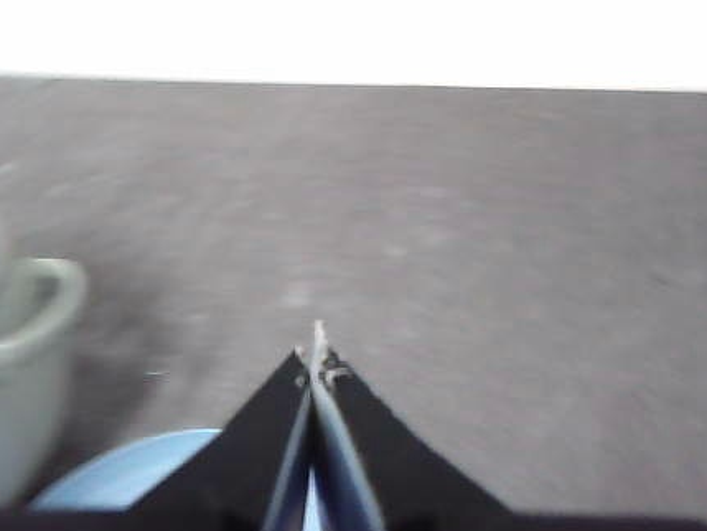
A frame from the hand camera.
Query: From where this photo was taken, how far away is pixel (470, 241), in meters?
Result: approx. 0.581 meters
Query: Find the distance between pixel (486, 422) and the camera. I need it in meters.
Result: approx. 0.452 meters
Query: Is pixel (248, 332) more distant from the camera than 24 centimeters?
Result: yes
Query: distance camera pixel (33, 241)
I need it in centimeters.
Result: approx. 62.2 centimeters
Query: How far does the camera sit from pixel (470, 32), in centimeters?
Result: approx. 74.8 centimeters
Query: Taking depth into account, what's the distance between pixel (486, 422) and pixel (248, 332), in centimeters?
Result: approx. 17.5 centimeters
